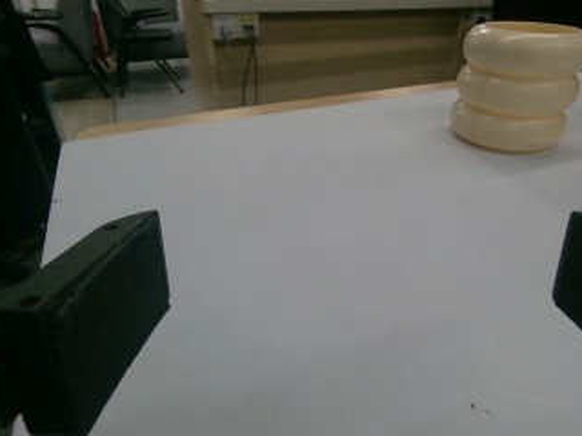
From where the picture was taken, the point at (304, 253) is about 9 inches away.
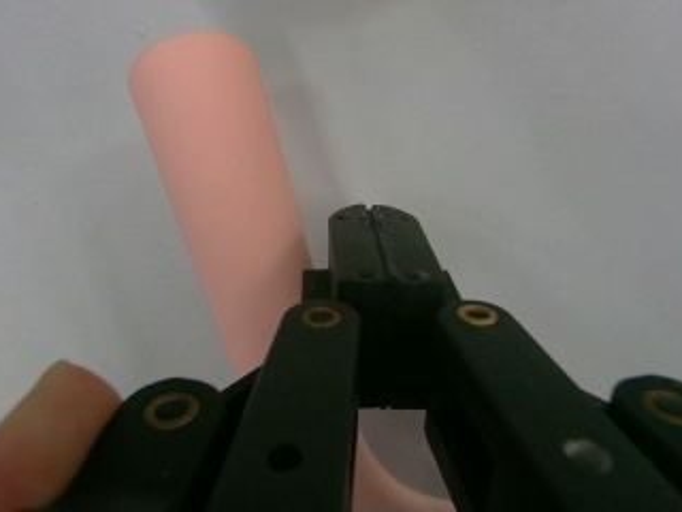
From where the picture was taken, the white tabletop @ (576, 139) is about 5 inches away.
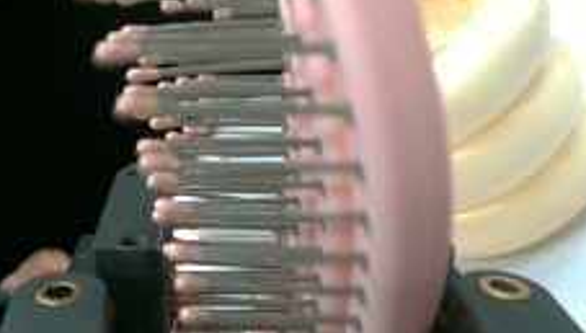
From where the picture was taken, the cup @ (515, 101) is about 9 inches away.
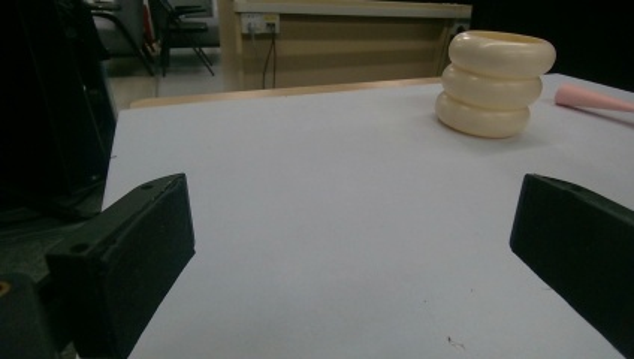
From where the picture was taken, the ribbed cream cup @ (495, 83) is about 13 inches away.
